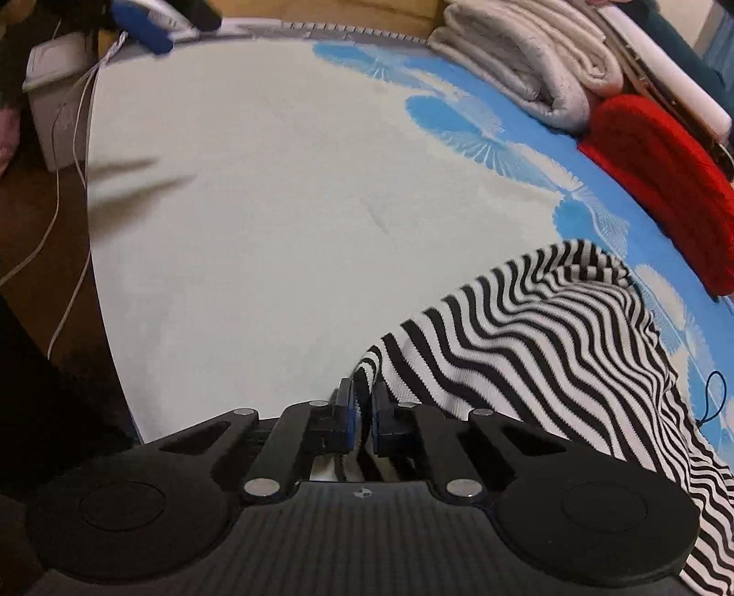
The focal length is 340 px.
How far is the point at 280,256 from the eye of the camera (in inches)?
8.75

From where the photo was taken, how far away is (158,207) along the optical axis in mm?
216

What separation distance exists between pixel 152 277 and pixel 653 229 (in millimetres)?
909

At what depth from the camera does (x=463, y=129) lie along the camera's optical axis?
0.464 metres

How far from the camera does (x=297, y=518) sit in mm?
48

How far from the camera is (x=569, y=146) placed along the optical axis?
66.9 cm

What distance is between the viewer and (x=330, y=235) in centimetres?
24.6

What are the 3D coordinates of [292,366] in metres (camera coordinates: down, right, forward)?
(0.032, -0.038, 0.180)

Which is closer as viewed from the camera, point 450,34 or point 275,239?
point 275,239

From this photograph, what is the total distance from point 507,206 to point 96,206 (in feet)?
1.326

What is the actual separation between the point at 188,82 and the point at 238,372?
1.422 ft

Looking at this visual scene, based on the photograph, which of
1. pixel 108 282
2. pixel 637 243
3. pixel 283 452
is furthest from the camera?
pixel 637 243

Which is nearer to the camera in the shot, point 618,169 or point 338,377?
point 338,377

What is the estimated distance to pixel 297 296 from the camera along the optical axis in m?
0.207

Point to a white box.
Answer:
[55, 82]

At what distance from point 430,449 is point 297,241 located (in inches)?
7.52

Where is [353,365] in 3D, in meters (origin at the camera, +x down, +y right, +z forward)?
(0.032, -0.006, 0.191)

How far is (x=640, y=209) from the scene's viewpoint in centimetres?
60.6
